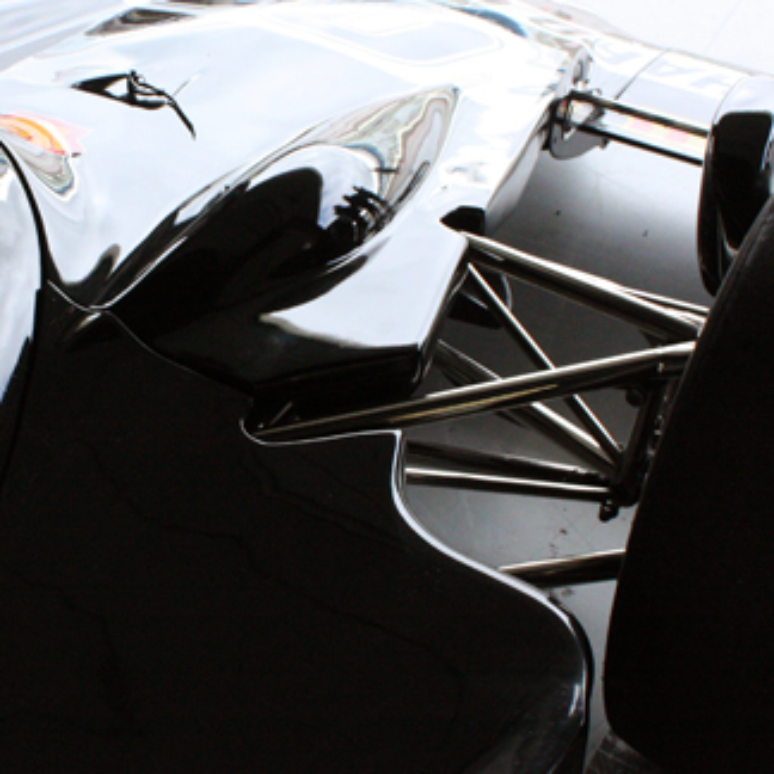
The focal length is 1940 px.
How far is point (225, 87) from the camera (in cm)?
188.0
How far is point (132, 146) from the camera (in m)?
1.774
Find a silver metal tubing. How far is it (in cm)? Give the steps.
Pixel: (493, 395)
Endpoints: (263, 438), (689, 352)
Size in the image = sqrt((689 - 263)**2 + (438 - 352)**2) = 435 px
True size ~ 37.2 cm
Distance from the camera = focal length * true size / size in the image = 1940 * 37.2 / 435 = 165.9 cm
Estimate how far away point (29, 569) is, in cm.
149.4
